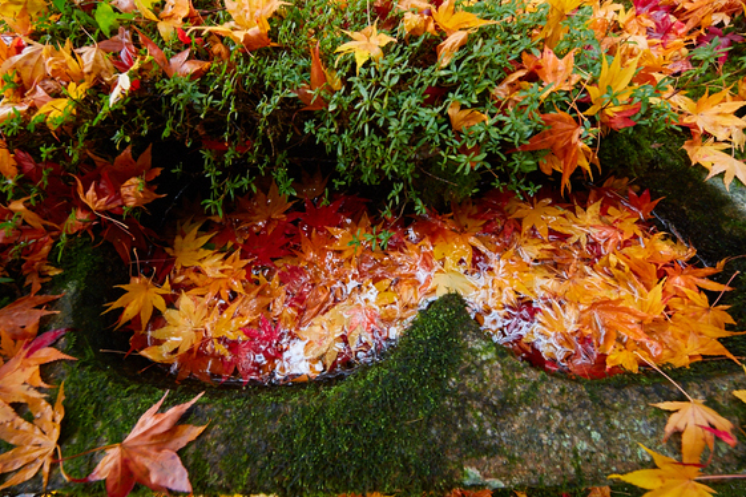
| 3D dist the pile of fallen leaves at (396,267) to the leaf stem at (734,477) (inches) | 10.7 |
